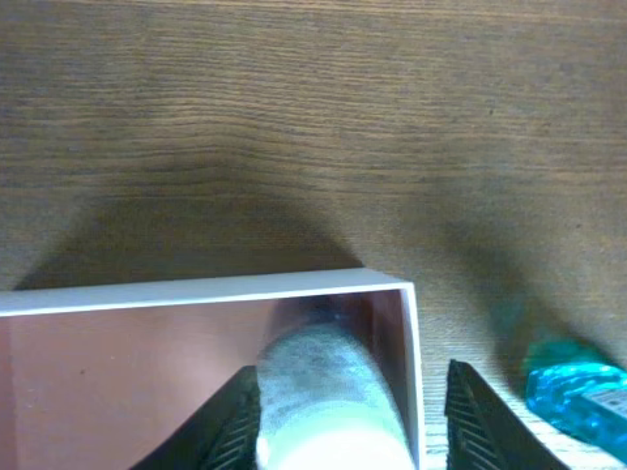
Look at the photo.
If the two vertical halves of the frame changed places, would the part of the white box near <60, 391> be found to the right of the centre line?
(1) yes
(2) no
1
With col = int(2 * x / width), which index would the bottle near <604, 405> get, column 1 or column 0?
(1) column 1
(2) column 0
1
